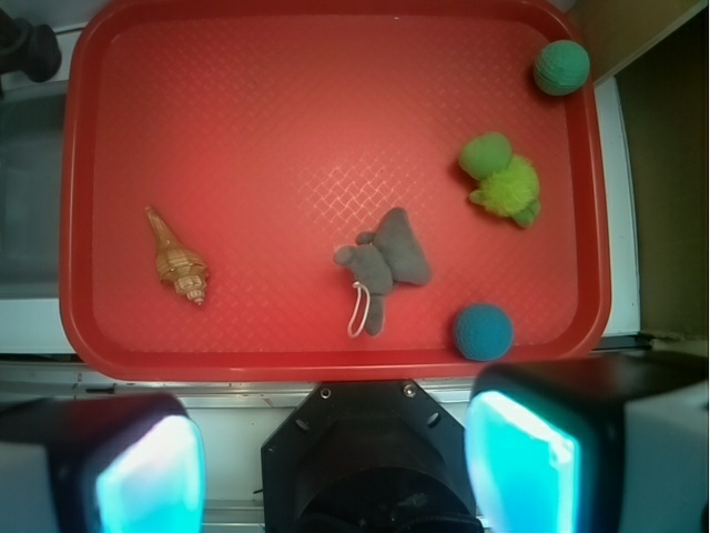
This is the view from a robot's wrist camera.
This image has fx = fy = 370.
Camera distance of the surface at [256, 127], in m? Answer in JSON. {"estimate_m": 0.28}
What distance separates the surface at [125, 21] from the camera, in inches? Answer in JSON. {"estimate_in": 11}
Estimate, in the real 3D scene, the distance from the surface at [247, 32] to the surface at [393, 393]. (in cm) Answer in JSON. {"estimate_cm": 30}
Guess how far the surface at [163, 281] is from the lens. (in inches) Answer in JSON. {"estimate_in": 10}
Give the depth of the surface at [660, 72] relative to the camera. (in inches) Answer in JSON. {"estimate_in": 10}
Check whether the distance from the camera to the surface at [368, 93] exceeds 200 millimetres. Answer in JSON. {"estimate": true}
